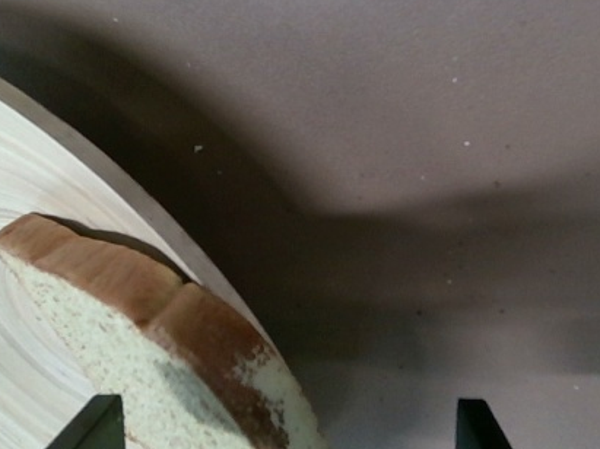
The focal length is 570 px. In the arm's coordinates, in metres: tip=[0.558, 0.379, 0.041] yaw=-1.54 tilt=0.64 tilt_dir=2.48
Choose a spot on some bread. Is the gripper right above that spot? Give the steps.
Bread: at (216, 405)
Spot straight below the gripper: (295, 410)
Gap right in the picture ~ -0.009 m
Gap up in the picture ~ 0.022 m
Picture right, in the arm's axes = (cos(yaw), sin(yaw)) = (cos(-1.54), sin(-1.54)) = (0.031, -1.000)
Picture up, in the arm's axes = (-sin(yaw), cos(yaw)) = (1.000, 0.031)
Move = gap right * picture right + gap up * picture up = -0.009 * (0.031, -1.000) + 0.022 * (1.000, 0.031) = (0.022, 0.010) m
Target = tip + move = (0.558, 0.379) + (0.022, 0.010) = (0.580, 0.389) m
Length of the move = sqrt(0.022**2 + 0.010**2) = 0.024 m
Lined up (within 0.02 m)? 0.024 >= 0.02, so no
